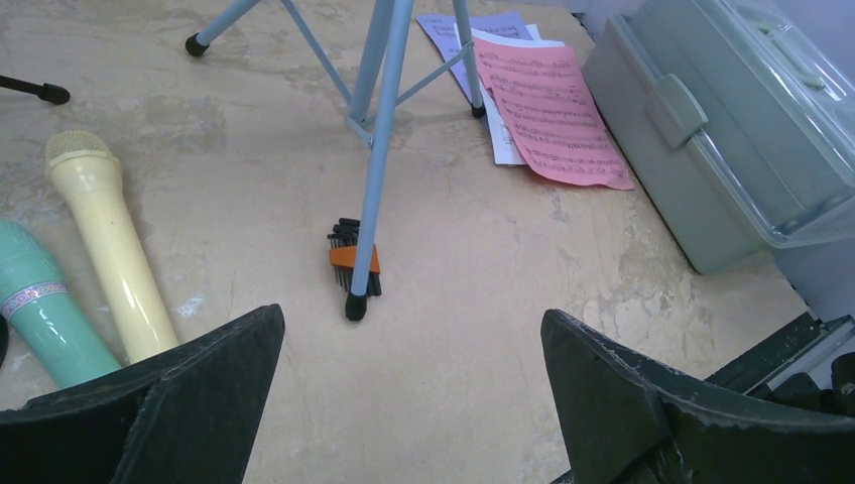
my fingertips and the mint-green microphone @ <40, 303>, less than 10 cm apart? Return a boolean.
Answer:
false
